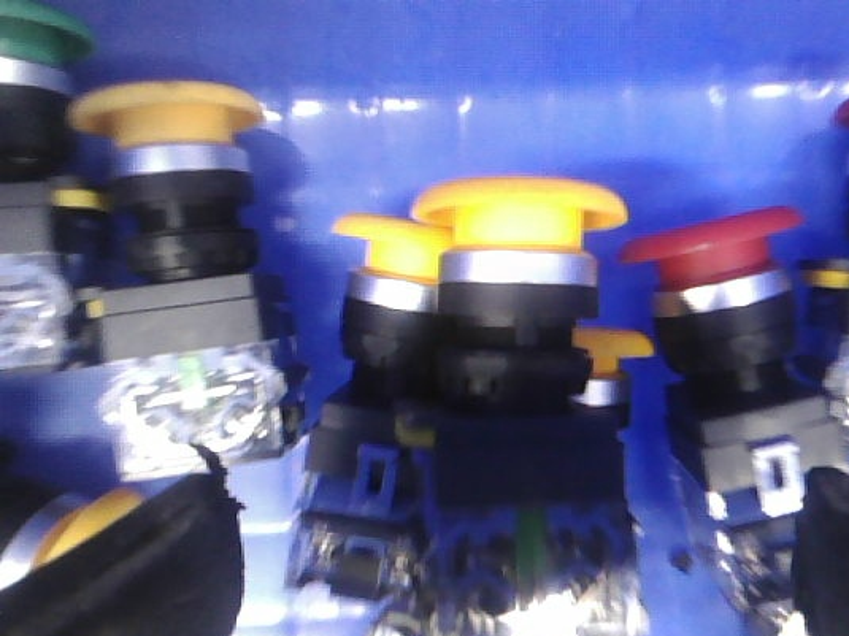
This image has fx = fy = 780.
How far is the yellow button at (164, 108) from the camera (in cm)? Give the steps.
Real size: about 1.2 cm
Endpoints: (164, 81), (166, 141)
Size in pixels = sqrt((166 - 164)^2 + (141 - 81)^2) = 60 px
Depth = focal length * real size / size in pixels = 780 * 1.2 / 60 = 15.6 cm
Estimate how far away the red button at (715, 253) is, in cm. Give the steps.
Real size: about 1.3 cm
Endpoints: (708, 223), (722, 281)
Size in pixels = sqrt((722 - 708)^2 + (281 - 223)^2) = 60 px
Depth = focal length * real size / size in pixels = 780 * 1.3 / 60 = 16.9 cm
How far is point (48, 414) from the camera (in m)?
0.18
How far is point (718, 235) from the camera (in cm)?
15.3
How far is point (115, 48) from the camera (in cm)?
18.6
